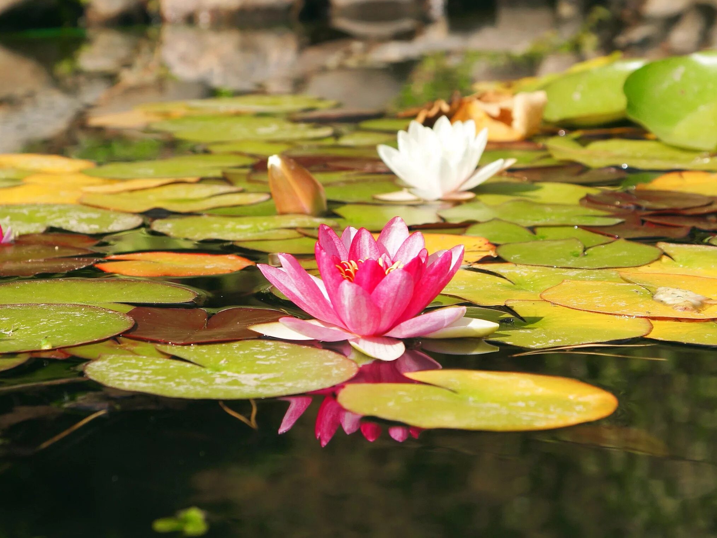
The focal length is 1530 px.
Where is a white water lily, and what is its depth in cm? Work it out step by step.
Pixel: (441, 159)
Edges: (382, 159), (513, 158)
Apparent span = sqrt((513 - 382)^2 + (159 - 158)^2) = 131 px
Real span ≈ 11.1 cm
Distance = focal length * real span / apparent span = 1530 * 11.1 / 131 = 129.6 cm
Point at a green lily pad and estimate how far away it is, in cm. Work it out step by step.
Pixel: (480, 401)
Edges: (338, 399), (616, 403)
Apparent span = sqrt((616 - 338)^2 + (403 - 399)^2) = 278 px
Real span ≈ 15.9 cm
Distance = focal length * real span / apparent span = 1530 * 15.9 / 278 = 87.5 cm
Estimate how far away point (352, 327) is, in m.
0.935
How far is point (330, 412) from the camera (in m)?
0.876
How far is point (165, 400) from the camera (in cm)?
89.0
